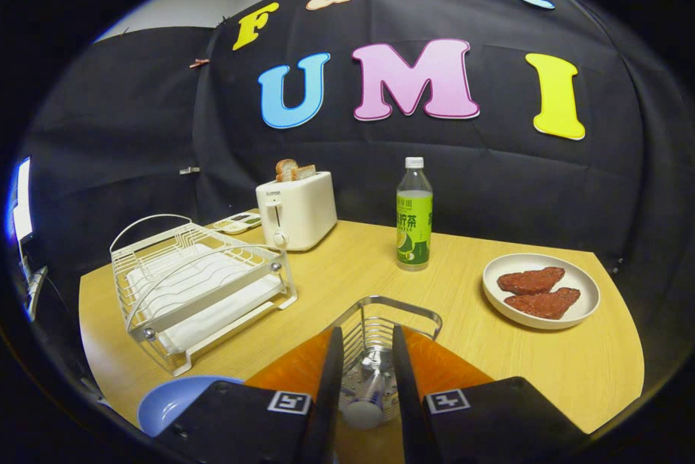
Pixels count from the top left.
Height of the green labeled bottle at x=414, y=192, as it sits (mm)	203
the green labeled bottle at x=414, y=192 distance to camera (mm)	376
